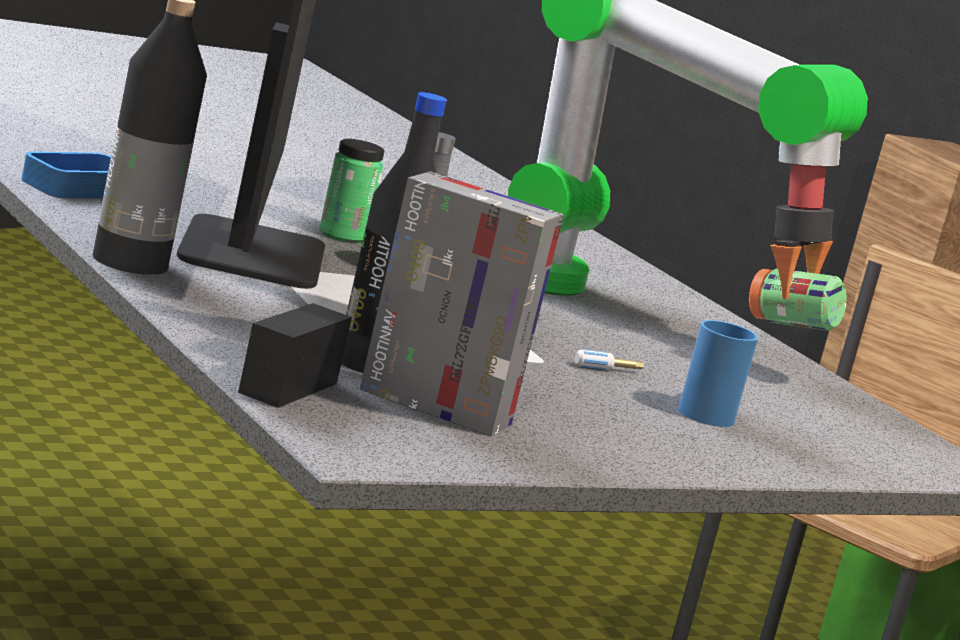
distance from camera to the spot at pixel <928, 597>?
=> 4.30 m
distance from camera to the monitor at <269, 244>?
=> 2.77 m
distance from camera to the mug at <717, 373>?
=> 2.49 m
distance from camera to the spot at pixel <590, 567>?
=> 4.65 m
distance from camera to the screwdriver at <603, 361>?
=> 2.60 m
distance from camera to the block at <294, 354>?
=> 2.22 m
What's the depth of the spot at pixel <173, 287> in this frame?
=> 2.53 m
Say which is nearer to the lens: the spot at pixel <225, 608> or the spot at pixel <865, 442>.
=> the spot at pixel <865, 442>
